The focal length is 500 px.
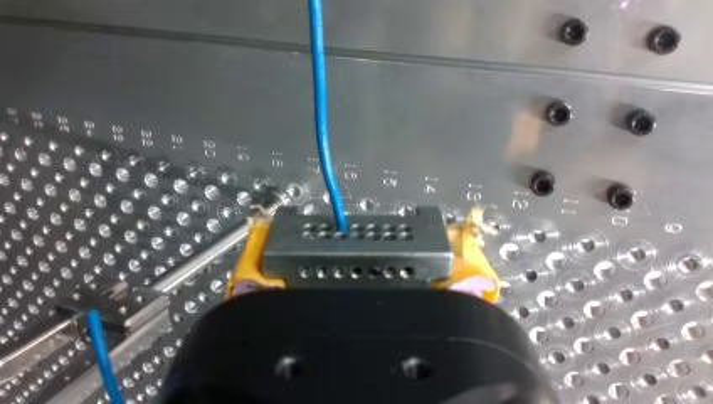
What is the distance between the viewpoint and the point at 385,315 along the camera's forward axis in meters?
0.082

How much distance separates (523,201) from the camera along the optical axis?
0.731 feet

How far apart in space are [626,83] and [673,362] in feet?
0.418

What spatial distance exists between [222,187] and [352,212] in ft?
0.247

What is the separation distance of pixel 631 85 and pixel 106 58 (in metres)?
0.253

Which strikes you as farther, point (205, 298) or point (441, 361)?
point (205, 298)

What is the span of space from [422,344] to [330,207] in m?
0.184

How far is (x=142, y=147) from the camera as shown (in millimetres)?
284

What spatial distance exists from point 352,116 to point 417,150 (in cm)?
3.5

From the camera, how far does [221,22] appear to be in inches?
9.50

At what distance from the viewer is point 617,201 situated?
0.685 feet

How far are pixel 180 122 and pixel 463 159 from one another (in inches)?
5.91

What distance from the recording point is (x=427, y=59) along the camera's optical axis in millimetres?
215

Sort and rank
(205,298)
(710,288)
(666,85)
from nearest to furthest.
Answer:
1. (666,85)
2. (710,288)
3. (205,298)

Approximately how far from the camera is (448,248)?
11.3 centimetres

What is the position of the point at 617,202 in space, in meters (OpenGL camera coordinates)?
(0.109, 0.002, -0.209)

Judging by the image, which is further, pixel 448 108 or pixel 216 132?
pixel 216 132

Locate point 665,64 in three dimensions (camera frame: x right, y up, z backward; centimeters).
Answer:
(11.5, 5.3, -18.7)

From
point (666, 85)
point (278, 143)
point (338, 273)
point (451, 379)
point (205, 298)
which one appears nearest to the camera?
point (451, 379)

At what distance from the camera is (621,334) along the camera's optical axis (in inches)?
9.04

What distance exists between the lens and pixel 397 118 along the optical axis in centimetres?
22.9

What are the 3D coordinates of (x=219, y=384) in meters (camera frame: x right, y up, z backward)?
(-0.019, -0.025, -0.070)

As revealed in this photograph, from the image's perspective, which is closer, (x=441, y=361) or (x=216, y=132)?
(x=441, y=361)
